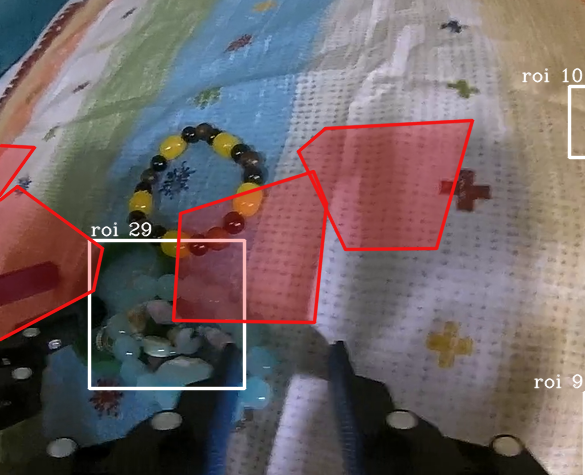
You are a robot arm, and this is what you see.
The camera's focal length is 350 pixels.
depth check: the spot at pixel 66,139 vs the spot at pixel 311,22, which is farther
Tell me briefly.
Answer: the spot at pixel 66,139
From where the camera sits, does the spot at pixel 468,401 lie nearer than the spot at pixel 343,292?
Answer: Yes.
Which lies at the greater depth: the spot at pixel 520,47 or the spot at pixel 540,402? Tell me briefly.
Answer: The spot at pixel 520,47, by depth.
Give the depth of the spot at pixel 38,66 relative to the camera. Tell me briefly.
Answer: Looks like 15.7 inches.
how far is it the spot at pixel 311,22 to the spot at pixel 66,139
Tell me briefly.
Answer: Around 8.5 inches, point to point.
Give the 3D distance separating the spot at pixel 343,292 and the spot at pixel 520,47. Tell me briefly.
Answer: ~6.8 inches
